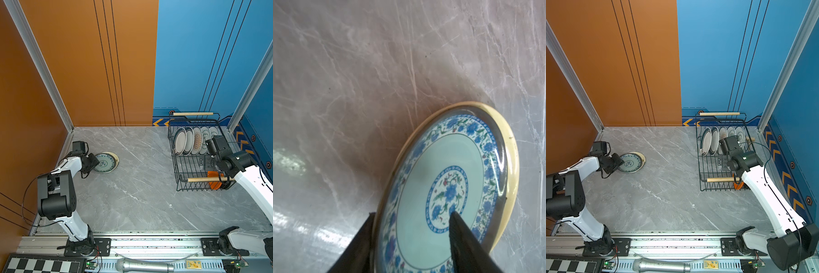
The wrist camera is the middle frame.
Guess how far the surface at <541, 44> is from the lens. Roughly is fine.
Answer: Approximately 19 cm
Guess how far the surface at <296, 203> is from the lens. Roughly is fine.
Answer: Approximately 11 cm
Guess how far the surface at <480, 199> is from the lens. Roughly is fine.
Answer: Approximately 15 cm
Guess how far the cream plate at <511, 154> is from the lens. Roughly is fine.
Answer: Approximately 15 cm
